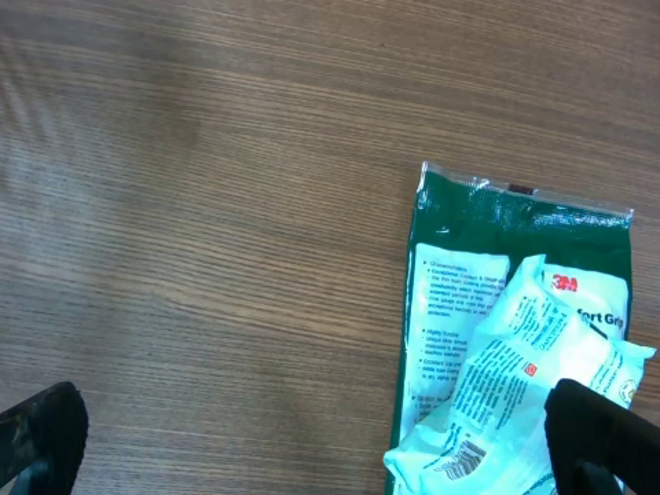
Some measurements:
### What's the depth to the spot at [402, 197] (cm)? Round it. Answer in a sentence.
Looking through the camera, the spot at [402, 197] is about 25 centimeters away.

### Estimate the camera's range to the spot at [613, 83]. Report lengths in cm. Round it. Answer in a sentence.
The spot at [613, 83] has a depth from the camera of 29 centimeters.

### What distance separates the spot at [228, 414] from the camera (cm)? Round it. Answer in a sentence.
Relative to the camera, the spot at [228, 414] sits at a depth of 22 centimeters.

### Is the spot at [398, 464] nearer the camera than the spot at [532, 253] is? Yes or no?
yes

### dist the spot at [228, 414] to the spot at [402, 197] (cm)? Round it. Answer in a sentence.
A straight line from the spot at [228, 414] to the spot at [402, 197] would be 15 centimeters long.

